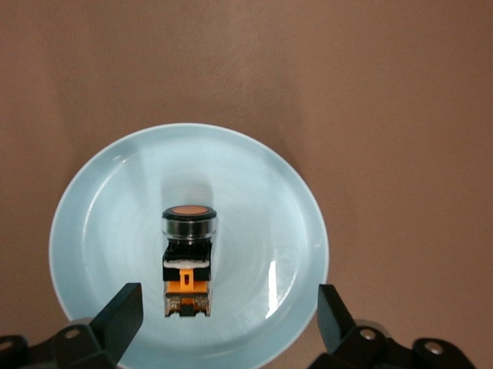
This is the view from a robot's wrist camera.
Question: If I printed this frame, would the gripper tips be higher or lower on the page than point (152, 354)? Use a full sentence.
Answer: The gripper tips are higher in the frame.

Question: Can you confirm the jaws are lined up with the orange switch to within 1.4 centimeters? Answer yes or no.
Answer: No

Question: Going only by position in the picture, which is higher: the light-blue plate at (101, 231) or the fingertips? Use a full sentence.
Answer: In the picture, the light-blue plate at (101, 231) appears higher than the fingertips.

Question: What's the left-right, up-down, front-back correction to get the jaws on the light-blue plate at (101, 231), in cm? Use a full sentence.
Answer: From the current fingertip position, the light-blue plate is reached by moving 9.4 centimeters left, 2.8 centimeters up and 4.7 centimeters forward.

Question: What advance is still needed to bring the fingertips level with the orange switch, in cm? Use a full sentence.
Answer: The remaining forward travel before the fingers are even with the orange switch is 1.8 centimeters.

